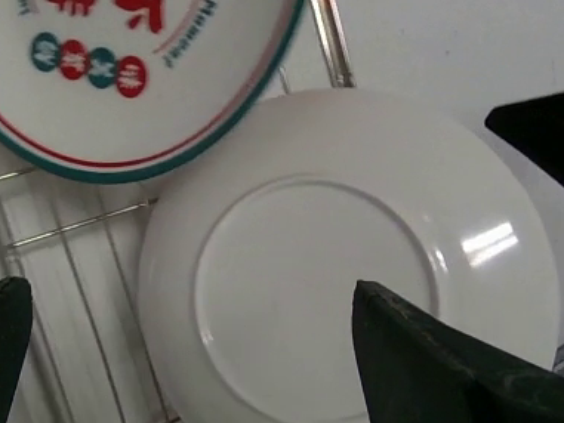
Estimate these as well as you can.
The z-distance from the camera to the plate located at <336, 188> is 25.8 centimeters.
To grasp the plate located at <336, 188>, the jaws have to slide right.
